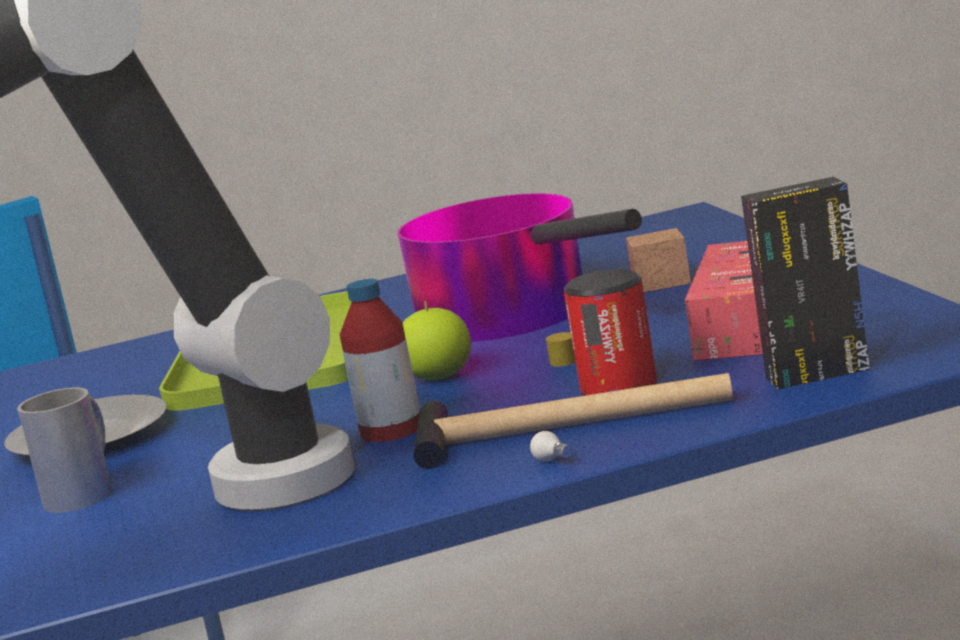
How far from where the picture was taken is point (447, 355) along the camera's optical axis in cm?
178.5

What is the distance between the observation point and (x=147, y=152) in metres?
1.440

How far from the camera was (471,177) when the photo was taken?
14.727 ft

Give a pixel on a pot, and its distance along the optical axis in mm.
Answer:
(503, 265), 1898 mm

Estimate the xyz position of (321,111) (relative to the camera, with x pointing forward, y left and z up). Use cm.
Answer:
(449.8, 40.4, 53.1)

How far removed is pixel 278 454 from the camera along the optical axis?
1.555 m

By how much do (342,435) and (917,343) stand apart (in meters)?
0.548

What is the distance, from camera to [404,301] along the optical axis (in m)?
2.143

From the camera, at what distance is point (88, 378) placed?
81.07 inches

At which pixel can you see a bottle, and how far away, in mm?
(378, 366), 1645 mm

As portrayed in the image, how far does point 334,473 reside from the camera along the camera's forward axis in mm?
1558

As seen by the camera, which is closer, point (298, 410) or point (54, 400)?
point (298, 410)

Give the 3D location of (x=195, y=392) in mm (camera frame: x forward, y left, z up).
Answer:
(1867, 301, -77)

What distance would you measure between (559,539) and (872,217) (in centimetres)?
142.3

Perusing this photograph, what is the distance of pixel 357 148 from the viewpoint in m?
4.513

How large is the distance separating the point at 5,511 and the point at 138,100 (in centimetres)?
46.1

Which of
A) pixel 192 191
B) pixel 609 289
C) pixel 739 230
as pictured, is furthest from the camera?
pixel 739 230

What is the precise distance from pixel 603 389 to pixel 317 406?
319 millimetres

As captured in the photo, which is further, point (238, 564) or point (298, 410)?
point (298, 410)
